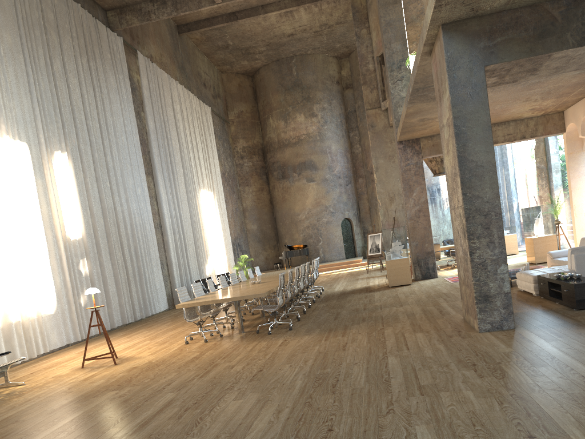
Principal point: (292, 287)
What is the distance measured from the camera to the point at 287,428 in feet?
13.3

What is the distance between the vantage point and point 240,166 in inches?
1117

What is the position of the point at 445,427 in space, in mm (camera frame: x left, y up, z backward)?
(-1102, -1004, -3606)

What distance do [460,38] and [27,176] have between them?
871 cm

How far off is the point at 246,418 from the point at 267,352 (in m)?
2.78

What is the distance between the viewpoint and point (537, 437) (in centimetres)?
322

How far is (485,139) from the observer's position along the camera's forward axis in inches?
244

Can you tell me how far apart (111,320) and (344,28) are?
19.2m

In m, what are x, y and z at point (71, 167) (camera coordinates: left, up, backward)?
(5.30, 2.87, -12.01)

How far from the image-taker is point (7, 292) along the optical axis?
366 inches

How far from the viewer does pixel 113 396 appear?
600 centimetres

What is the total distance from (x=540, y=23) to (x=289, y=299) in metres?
6.20

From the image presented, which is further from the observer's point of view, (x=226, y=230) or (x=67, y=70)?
(x=226, y=230)

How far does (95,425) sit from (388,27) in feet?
41.8

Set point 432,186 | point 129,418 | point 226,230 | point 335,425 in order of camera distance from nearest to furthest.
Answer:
point 335,425
point 129,418
point 226,230
point 432,186

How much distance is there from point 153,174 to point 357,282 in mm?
7761

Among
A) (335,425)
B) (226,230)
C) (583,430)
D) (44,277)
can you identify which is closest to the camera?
(583,430)

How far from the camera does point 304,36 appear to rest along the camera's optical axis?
24.7 metres

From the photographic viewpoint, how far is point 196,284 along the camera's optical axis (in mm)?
10089

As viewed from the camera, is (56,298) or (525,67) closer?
(525,67)

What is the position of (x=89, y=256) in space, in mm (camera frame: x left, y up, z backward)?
(4923, 741, -12204)

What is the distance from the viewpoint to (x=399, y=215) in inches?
813

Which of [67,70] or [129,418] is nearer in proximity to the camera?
[129,418]
